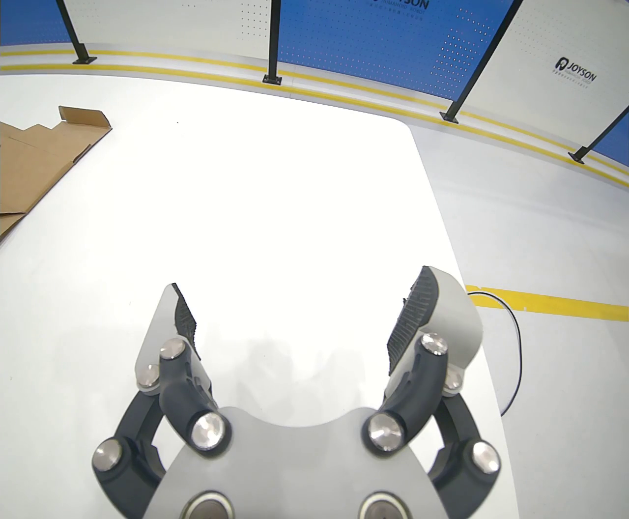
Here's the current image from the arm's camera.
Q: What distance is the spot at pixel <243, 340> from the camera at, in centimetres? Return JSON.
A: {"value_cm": 20.6}
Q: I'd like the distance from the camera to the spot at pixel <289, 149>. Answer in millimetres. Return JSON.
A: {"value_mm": 351}
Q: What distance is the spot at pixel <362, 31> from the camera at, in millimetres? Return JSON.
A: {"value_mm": 1540}
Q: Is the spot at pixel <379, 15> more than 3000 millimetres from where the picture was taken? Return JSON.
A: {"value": false}
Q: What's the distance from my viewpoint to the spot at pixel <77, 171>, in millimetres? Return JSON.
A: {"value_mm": 276}
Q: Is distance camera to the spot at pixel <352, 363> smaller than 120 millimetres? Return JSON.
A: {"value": false}
